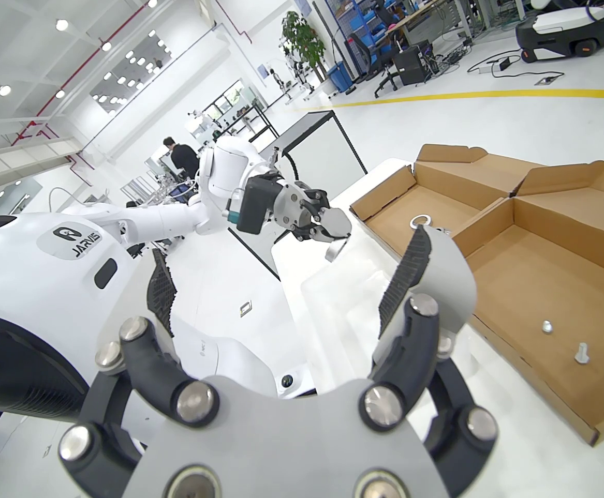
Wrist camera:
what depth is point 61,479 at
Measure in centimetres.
around 180.6 cm

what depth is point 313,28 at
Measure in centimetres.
around 403.5 cm

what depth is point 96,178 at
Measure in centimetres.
around 543.1 cm

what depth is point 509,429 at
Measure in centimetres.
around 30.7 cm

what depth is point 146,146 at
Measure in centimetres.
around 541.5 cm

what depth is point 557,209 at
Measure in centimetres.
around 39.1 cm

